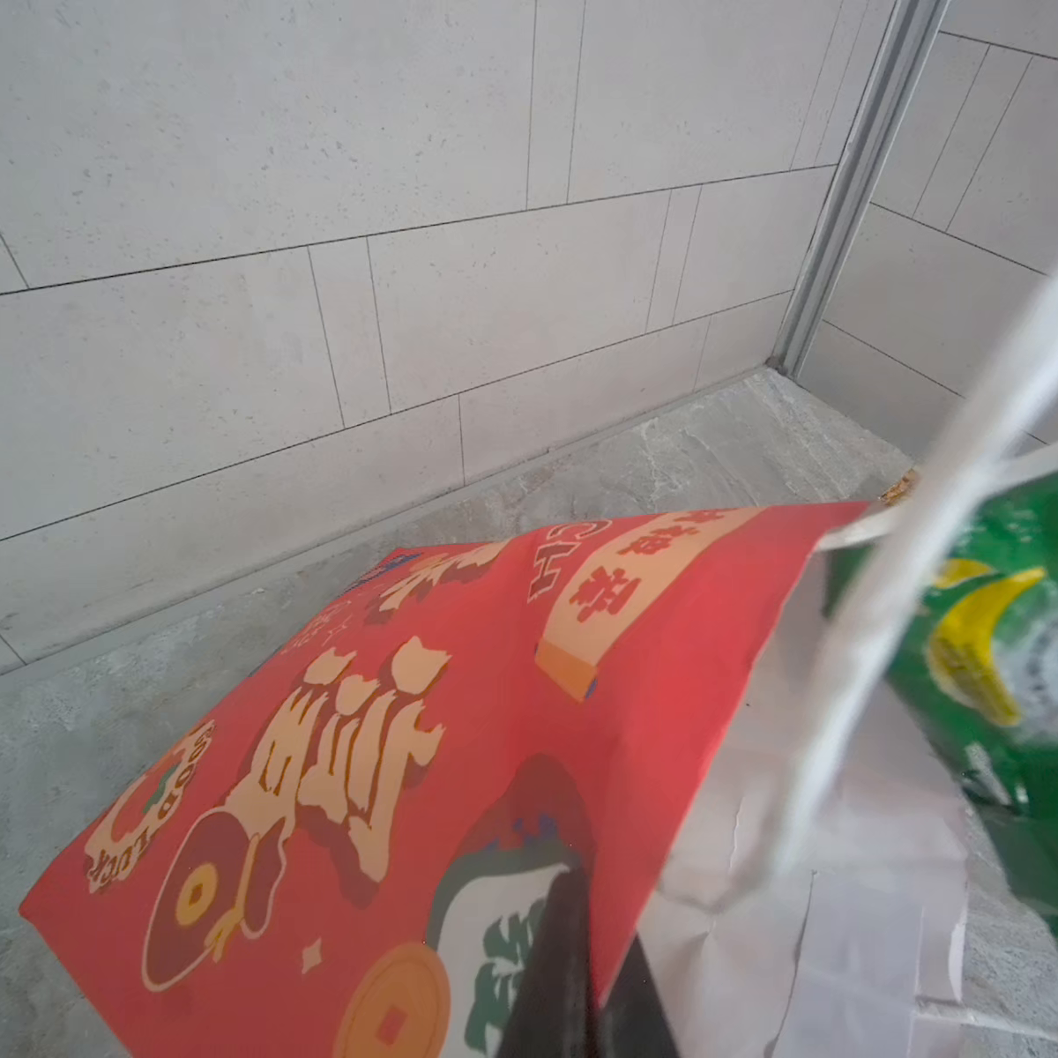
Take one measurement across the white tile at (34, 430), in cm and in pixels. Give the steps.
Actual size ≈ 12.2 cm
Opposite edges: (7, 296), (52, 520)
Apparent size = √((52 − 7)² + (520 − 296)²) = 228 px
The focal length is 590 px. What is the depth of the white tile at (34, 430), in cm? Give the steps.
Depth = focal length × actual size ÷ apparent size = 590 × 12.2 ÷ 228 = 31.6 cm
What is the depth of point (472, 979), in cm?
9.4
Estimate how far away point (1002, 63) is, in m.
0.54
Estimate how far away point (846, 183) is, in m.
0.66
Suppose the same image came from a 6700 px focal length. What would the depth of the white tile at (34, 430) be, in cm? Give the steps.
Depth = focal length × actual size ÷ apparent size = 6700 × 12.2 ÷ 228 = 358.5 cm
